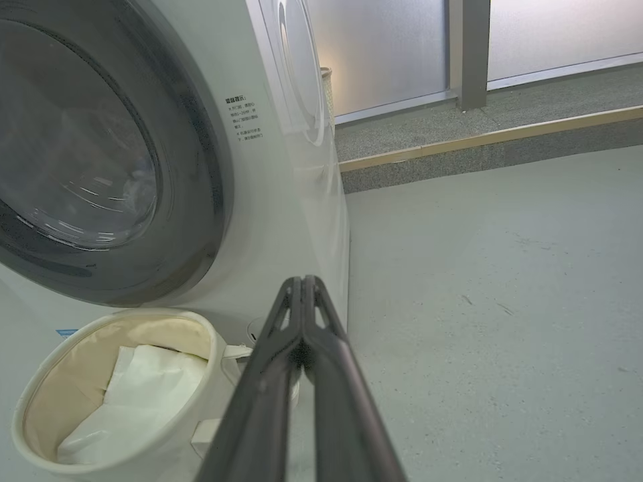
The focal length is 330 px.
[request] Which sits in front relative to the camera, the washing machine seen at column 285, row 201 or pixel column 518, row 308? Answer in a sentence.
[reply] Weighing the washing machine seen at column 285, row 201 against pixel column 518, row 308 for camera distance, the nearer is the washing machine seen at column 285, row 201.
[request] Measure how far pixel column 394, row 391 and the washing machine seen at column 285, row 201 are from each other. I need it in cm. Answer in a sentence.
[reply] From pixel column 394, row 391 to the washing machine seen at column 285, row 201 it is 37.0 centimeters.
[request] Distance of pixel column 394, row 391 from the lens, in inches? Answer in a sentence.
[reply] The z-distance from the camera to pixel column 394, row 391 is 21.8 inches.
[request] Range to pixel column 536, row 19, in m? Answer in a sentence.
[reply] In this image, the depth of pixel column 536, row 19 is roughly 1.090 meters.
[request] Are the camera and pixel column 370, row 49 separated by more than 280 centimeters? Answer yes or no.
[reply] no
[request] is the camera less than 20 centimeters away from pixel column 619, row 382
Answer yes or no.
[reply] no
